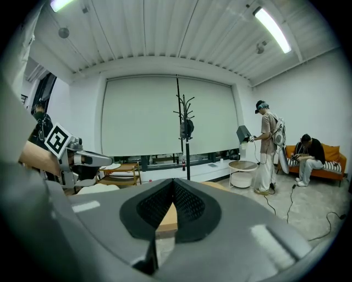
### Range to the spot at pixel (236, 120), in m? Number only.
2.1

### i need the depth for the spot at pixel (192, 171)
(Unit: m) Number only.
1.7

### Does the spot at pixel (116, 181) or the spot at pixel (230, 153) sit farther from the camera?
spot at pixel (230, 153)

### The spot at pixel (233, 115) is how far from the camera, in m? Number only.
2.1

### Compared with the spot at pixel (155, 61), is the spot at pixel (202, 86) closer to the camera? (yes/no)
No

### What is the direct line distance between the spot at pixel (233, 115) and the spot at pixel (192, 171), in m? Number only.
1.9

